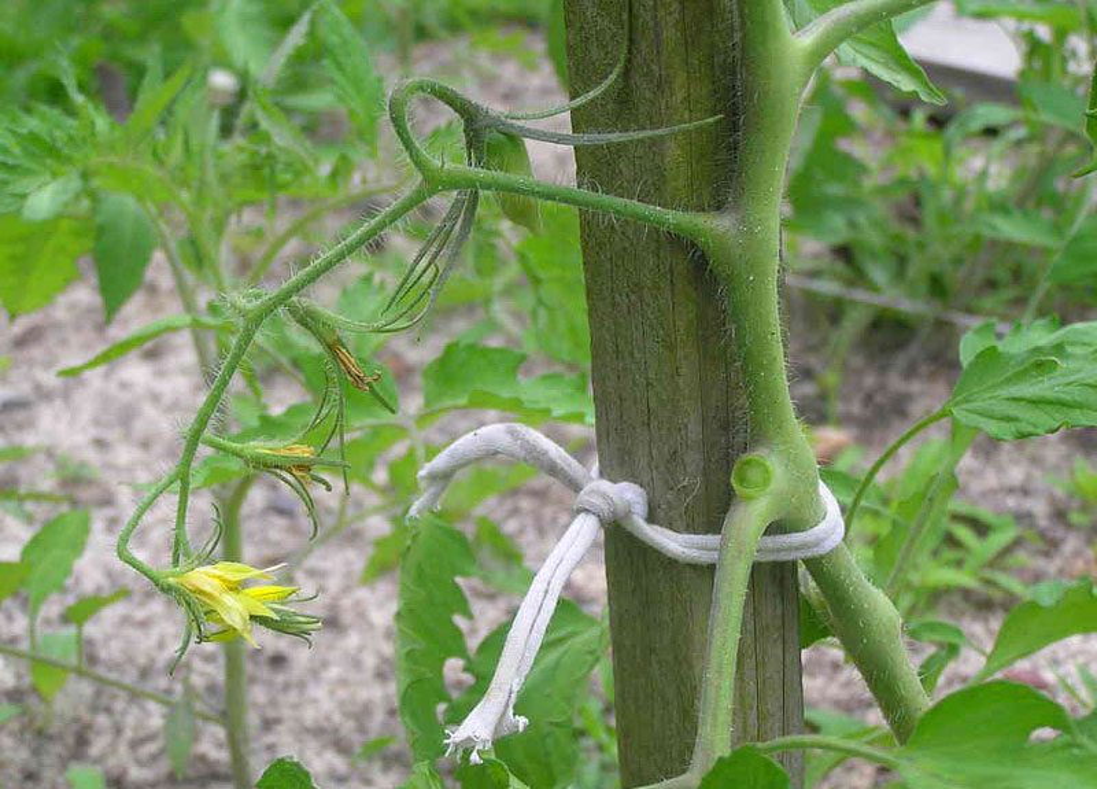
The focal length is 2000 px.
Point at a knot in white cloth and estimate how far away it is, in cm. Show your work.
Position in the image: (612, 500)
Opposite edges: (575, 498), (646, 502)
Size in pixels = √((646 - 575)² + (502 - 498)²) = 71 px
Actual size ≈ 1.7 cm
Depth = focal length · actual size / size in pixels = 2000 · 1.7 / 71 = 47.9 cm
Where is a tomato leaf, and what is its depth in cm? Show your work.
Position in the image: (121, 249)
Opposite edges: (109, 321), (124, 195)
Size in pixels = √((124 - 109)² + (321 - 195)²) = 127 px
Actual size ≈ 4.3 cm
Depth = focal length · actual size / size in pixels = 2000 · 4.3 / 127 = 67.7 cm
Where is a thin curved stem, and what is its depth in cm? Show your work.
Position in the image: (233, 365)
Opposite edges: (121, 557), (420, 184)
Size in pixels = √((420 - 121)² + (557 - 184)²) = 478 px
Actual size ≈ 10.1 cm
Depth = focal length · actual size / size in pixels = 2000 · 10.1 / 478 = 42.3 cm
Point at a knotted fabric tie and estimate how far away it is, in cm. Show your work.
Position in the image: (572, 550)
Opposite edges: (449, 732), (823, 485)
Size in pixels = √((823 - 449)² + (732 - 485)²) = 448 px
Actual size ≈ 10.9 cm
Depth = focal length · actual size / size in pixels = 2000 · 10.9 / 448 = 48.7 cm
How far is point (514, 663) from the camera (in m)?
0.47
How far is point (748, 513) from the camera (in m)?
0.46
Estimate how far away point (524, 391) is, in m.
0.58
